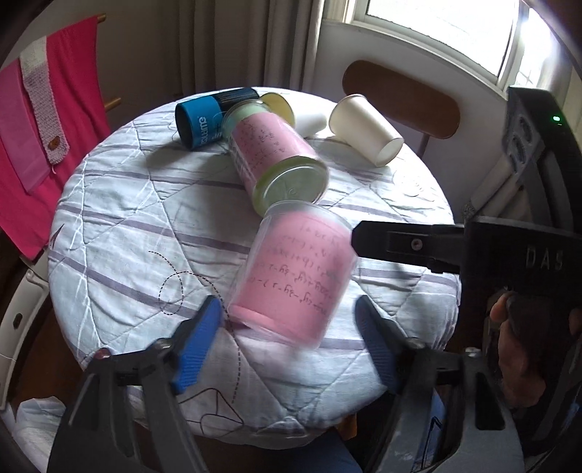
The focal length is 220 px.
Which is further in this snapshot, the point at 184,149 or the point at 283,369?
the point at 184,149

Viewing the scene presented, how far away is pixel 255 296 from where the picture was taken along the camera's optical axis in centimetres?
10.6

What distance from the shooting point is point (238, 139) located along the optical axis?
186mm

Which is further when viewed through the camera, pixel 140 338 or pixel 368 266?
pixel 368 266

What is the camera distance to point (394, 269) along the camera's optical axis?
17.4 centimetres

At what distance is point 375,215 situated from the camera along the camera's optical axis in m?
0.209

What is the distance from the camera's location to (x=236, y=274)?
6.35 inches

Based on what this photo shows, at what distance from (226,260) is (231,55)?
105.0 centimetres

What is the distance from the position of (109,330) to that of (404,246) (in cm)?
19.7

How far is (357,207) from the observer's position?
0.214 m

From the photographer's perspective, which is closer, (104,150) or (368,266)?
(368,266)

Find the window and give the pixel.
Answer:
(454, 32)

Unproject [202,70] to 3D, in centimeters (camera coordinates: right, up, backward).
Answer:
(-42.4, 85.2, -83.2)

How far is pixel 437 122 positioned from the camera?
57.5 centimetres

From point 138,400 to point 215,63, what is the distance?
1.203m

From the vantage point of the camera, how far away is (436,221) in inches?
8.60

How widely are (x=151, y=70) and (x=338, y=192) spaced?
54.81 inches

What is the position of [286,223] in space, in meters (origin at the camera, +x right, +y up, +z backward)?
(0.000, 0.008, -0.118)
